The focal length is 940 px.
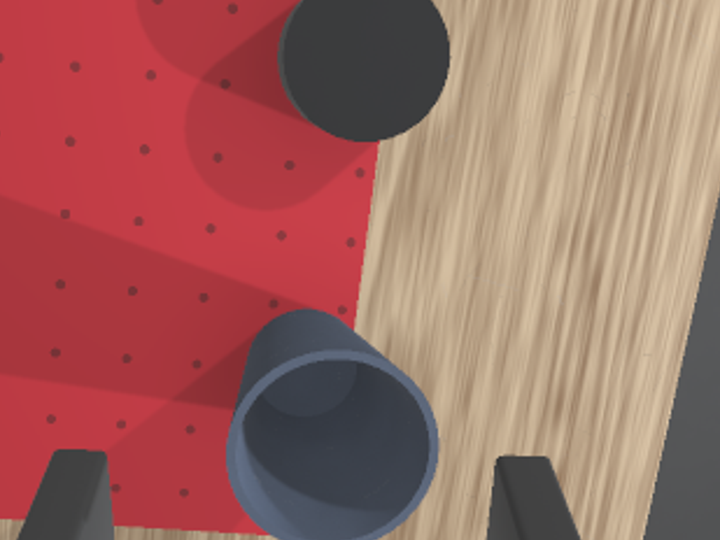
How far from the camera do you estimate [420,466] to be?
302 millimetres

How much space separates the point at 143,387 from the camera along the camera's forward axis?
0.367 m

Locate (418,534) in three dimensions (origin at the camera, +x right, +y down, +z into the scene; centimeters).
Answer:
(2.4, 11.2, 40.0)

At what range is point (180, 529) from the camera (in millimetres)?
382

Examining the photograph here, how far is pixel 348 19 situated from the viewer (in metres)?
0.323

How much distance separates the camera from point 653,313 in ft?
1.295

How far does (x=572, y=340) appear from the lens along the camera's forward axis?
1.285 ft

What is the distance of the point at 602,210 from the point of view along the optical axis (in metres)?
0.382

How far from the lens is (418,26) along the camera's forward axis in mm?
327

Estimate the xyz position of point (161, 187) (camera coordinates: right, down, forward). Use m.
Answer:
(-0.075, -0.031, 0.351)

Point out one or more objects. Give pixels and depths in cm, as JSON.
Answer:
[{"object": "cup", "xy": [327, 436], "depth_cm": 36.0}, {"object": "cap", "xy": [364, 57], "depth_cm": 32.6}]
